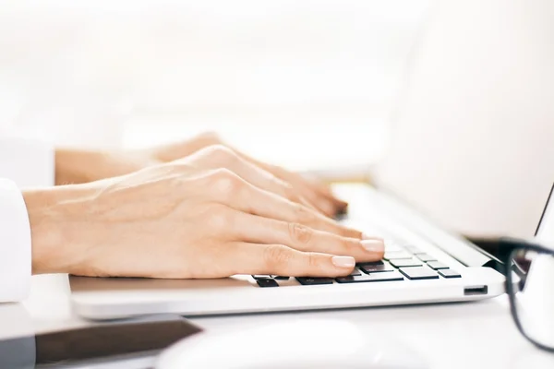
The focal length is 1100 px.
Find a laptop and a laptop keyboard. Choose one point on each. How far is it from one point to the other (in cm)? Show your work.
Laptop: pixel (369, 283), depth ≈ 57.1 cm
Laptop keyboard: pixel (379, 269), depth ≈ 59.3 cm
Gap in the image plane ≈ 0.9 cm
Depth gap = 59.3 - 57.1 = 2.2 cm
Total distance = sqrt(gap in the image plane^2 + depth gap^2) = sqrt(0.9^2 + 2.2^2) = 2.4 cm
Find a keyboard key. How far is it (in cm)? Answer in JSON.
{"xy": [371, 278], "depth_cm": 57.7}
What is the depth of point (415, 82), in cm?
83.5
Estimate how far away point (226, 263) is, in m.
0.577
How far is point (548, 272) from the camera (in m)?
0.590
